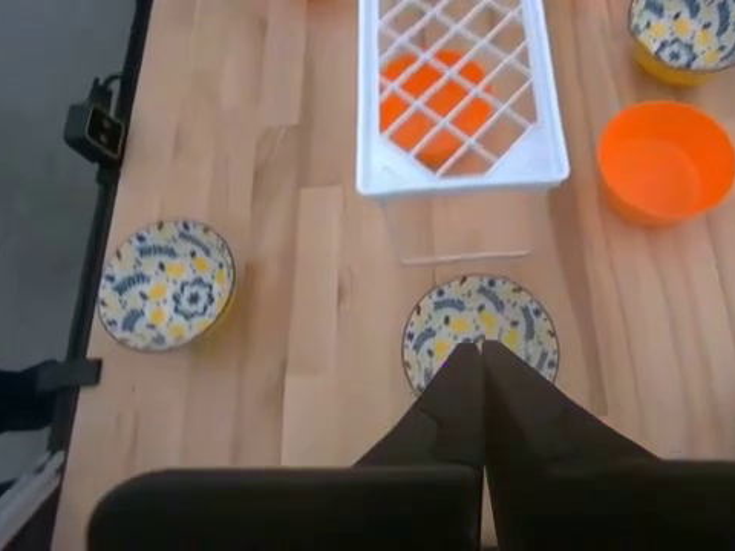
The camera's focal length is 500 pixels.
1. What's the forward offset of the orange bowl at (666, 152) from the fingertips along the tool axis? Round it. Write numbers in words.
thirty-nine centimetres
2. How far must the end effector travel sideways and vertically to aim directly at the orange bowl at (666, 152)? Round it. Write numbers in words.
twenty-one centimetres right and zero centimetres up
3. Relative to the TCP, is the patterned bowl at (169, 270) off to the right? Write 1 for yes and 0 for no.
0
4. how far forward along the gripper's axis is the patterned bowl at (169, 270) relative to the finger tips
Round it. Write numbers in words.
thirty-four centimetres
